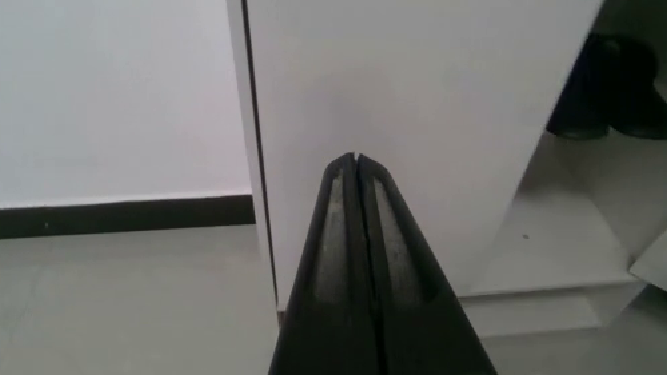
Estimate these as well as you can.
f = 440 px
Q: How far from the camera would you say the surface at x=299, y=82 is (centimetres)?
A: 35.2 cm
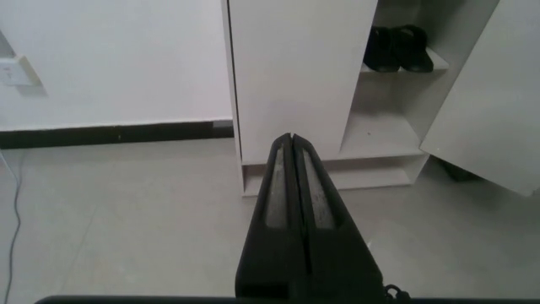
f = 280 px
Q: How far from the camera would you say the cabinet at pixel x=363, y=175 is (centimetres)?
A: 94.7 cm
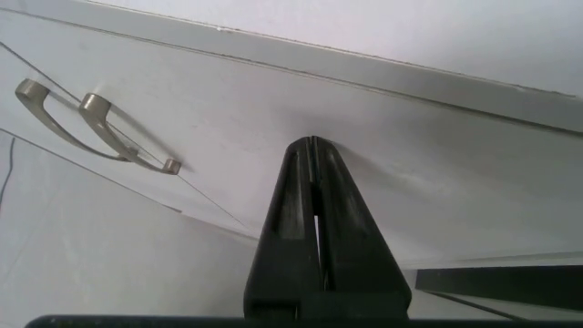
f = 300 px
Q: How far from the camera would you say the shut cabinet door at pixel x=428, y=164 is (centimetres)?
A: 12.5 cm
